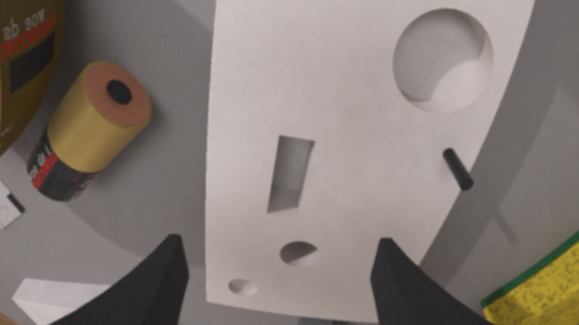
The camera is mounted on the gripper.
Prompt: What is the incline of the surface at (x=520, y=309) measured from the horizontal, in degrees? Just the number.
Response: 90

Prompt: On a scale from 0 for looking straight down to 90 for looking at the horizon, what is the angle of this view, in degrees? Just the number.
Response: 33

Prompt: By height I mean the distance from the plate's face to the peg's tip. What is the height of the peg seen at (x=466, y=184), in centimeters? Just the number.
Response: 1.9

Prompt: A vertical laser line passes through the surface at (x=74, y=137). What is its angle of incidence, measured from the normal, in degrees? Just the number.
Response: 2

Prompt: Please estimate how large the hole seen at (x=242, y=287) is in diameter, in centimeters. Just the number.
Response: 1.5

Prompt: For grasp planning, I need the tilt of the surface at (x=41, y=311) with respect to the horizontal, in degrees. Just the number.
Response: 0

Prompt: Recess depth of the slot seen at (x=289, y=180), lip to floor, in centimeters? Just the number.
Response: 1.9

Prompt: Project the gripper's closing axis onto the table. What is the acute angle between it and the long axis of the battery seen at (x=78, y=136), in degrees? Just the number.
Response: 40

